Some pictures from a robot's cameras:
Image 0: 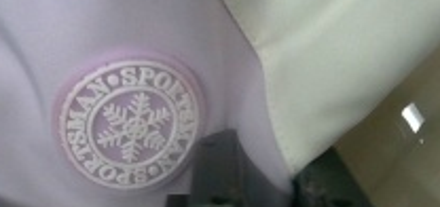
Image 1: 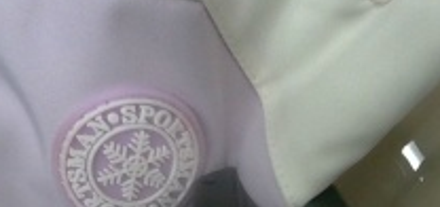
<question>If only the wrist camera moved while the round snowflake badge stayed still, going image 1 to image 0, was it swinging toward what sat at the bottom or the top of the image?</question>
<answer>The bottom</answer>
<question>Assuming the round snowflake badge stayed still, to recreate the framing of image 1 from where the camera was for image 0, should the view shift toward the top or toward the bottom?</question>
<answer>Toward the top</answer>
